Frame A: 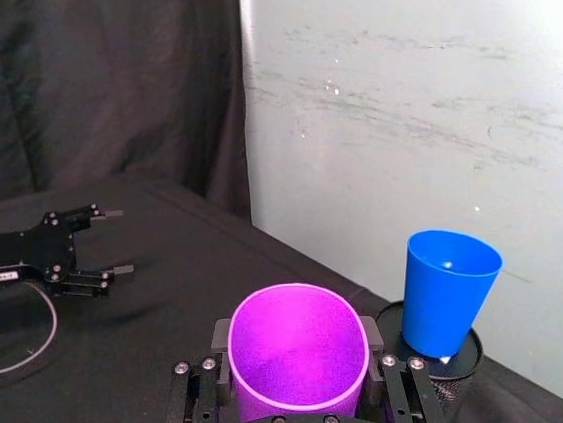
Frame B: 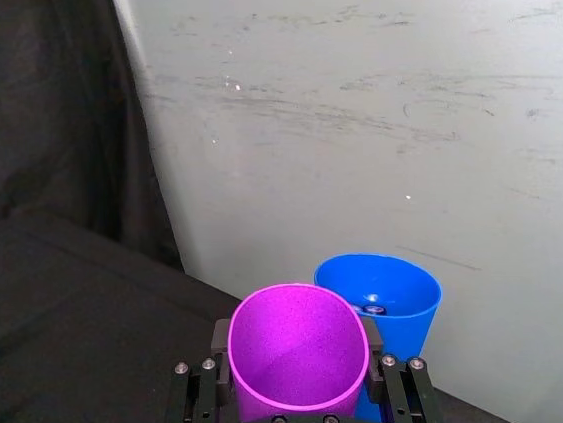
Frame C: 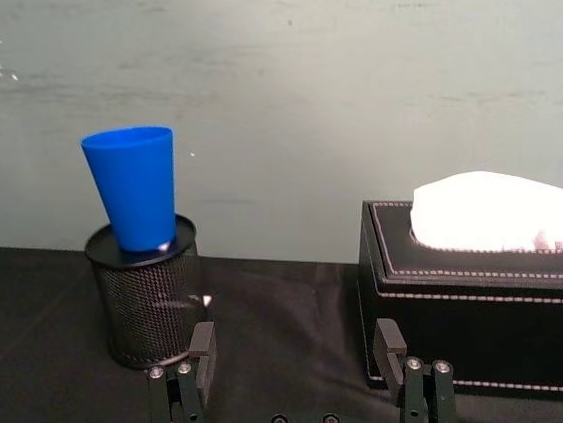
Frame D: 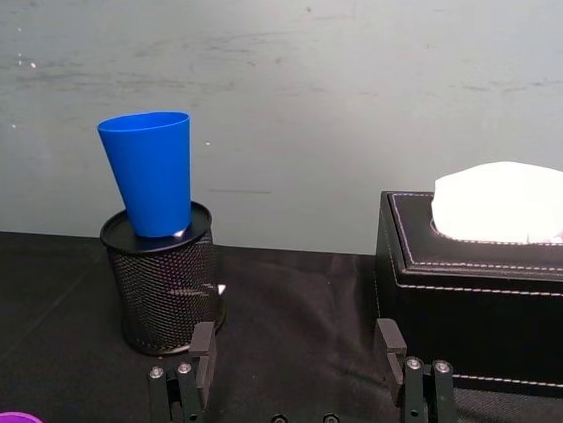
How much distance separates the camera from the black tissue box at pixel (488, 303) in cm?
24.6 cm
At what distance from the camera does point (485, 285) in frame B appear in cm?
57.2 cm
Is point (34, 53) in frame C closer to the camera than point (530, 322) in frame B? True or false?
false
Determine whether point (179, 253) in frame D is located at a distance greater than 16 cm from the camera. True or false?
true
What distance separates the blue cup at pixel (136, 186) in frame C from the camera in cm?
26.0 cm
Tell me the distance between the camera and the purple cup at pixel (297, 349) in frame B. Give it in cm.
17.3 cm
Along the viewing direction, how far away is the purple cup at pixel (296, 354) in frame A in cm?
17.2 cm
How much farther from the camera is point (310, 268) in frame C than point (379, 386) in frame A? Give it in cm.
28.9 cm
